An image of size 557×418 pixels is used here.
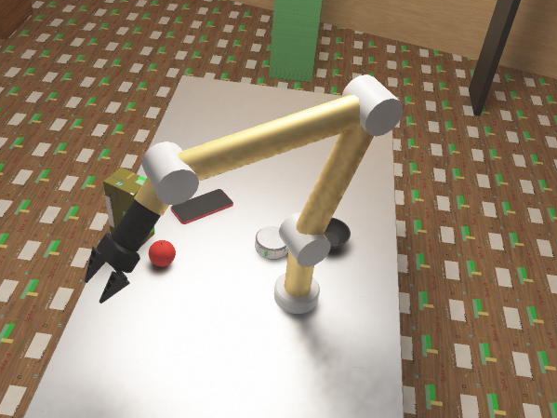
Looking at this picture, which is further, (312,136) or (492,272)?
(492,272)

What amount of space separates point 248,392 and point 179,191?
0.425 metres

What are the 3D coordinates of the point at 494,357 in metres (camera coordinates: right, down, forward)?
(0.748, 0.516, 2.146)

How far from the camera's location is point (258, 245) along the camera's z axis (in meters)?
1.461

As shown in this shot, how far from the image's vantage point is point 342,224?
1541 mm

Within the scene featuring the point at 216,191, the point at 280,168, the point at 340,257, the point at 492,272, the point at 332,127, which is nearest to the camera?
the point at 332,127

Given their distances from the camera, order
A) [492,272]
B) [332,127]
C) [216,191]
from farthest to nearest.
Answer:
[492,272] → [216,191] → [332,127]

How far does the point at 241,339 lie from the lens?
1.296 meters

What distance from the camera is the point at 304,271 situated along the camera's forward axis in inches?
50.92

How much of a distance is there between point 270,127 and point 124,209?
0.490 meters

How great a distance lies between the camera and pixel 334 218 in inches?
61.01

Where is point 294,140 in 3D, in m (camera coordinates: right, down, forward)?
(0.028, -0.120, 1.078)

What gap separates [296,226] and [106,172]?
1.687m

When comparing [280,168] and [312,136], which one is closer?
[312,136]

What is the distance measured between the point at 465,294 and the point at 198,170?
159.1 centimetres

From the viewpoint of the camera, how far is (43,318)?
2.121 meters

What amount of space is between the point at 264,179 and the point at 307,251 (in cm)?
50.3

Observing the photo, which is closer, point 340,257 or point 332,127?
point 332,127

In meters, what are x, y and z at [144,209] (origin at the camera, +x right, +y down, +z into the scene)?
(-0.231, 0.002, 1.065)

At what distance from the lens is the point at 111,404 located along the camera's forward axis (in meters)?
1.163

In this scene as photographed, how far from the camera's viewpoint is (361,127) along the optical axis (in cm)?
110.1

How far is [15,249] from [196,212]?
44.22 inches

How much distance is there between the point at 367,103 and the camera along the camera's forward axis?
1066mm
